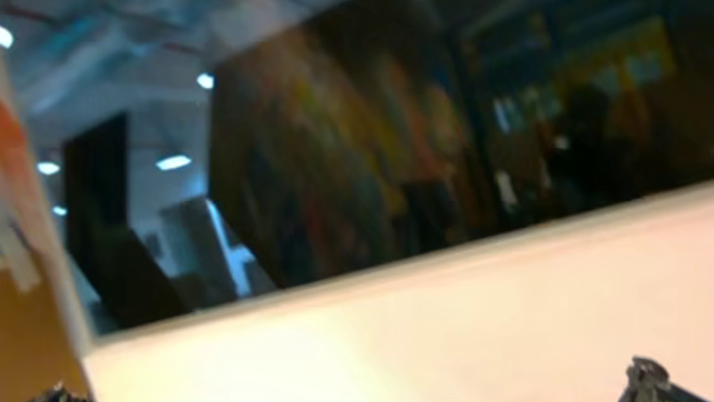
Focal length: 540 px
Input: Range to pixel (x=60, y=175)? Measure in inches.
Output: 50.7
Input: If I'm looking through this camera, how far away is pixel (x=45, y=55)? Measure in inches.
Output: 50.1
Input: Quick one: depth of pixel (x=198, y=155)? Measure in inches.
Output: 45.4
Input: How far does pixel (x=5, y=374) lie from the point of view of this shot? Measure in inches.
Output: 39.5
